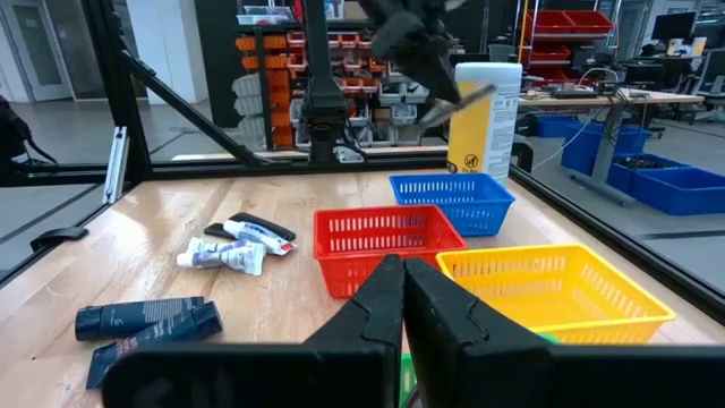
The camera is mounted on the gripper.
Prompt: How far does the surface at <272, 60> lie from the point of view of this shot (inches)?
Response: 95.5 inches.

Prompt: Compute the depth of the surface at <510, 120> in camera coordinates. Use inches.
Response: 24.8 inches.

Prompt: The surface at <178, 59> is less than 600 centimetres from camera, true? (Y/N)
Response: Y.

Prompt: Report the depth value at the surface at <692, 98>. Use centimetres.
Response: 228.5 centimetres.

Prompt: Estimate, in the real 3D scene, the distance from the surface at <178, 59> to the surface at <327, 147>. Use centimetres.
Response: 435.7 centimetres.

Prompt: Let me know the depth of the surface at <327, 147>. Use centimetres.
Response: 76.9 centimetres.

